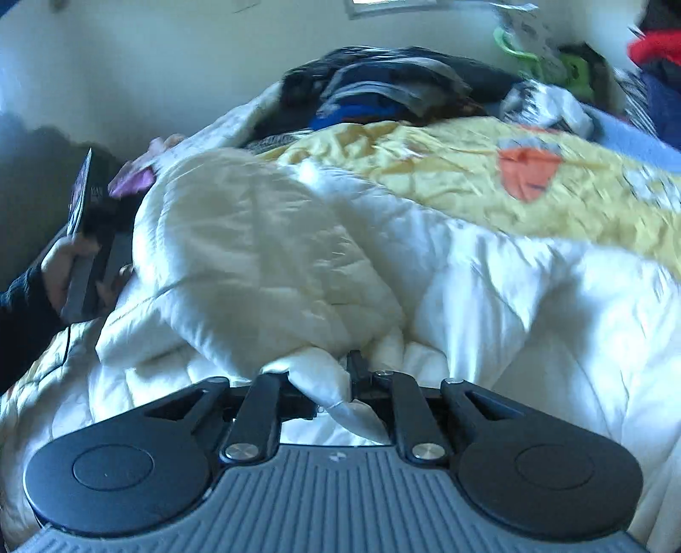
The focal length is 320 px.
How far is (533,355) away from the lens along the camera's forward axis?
0.160 m

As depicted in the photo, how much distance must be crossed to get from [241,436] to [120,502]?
3.1 centimetres

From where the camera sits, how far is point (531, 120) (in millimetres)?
443

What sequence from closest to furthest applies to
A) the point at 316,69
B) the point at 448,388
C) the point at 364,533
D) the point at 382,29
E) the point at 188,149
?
the point at 364,533 → the point at 448,388 → the point at 316,69 → the point at 188,149 → the point at 382,29

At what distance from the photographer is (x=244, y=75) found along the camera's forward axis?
1529 mm

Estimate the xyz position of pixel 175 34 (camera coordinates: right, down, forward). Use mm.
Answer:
(-969, -1506, 1264)

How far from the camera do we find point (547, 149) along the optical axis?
35.5cm

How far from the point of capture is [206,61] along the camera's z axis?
1427 millimetres

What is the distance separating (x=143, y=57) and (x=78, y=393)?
208.2 centimetres

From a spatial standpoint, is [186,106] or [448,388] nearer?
[448,388]

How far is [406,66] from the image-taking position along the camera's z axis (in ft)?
1.627

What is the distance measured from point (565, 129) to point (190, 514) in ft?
2.094

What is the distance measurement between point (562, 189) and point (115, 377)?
51.2cm

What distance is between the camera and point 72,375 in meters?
0.264

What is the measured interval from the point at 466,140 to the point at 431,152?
7.4 cm

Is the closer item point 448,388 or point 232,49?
point 448,388

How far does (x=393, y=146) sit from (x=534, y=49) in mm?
1622

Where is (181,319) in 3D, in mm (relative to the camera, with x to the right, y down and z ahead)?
(-58, 13, 109)

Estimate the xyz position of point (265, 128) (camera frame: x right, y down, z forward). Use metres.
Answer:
(-0.201, -0.443, 0.805)

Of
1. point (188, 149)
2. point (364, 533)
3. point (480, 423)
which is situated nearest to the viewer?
point (364, 533)

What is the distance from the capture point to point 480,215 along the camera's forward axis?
11.41 inches

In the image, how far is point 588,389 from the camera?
4.87 inches

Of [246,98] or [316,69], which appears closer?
[316,69]
